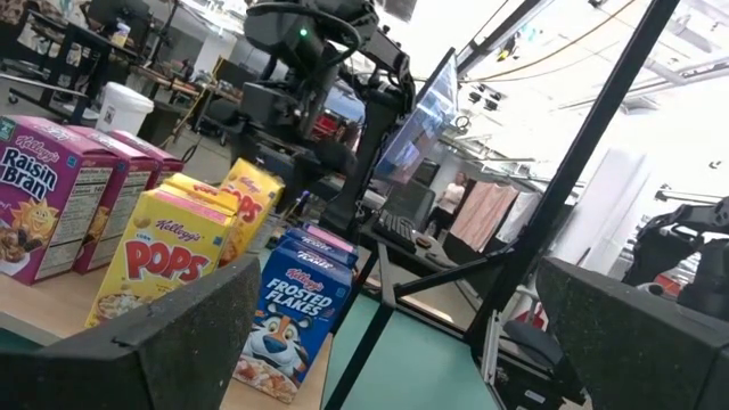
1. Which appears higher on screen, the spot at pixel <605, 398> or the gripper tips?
the gripper tips
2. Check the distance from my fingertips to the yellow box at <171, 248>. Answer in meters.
0.231 m
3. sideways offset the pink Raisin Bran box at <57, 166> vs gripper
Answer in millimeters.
left 250 mm
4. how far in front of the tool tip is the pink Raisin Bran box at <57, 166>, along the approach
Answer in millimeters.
178 mm
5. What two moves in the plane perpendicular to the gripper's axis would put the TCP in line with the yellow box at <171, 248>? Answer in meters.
left 0.159 m / down 0.068 m
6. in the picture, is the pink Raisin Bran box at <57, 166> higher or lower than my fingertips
higher
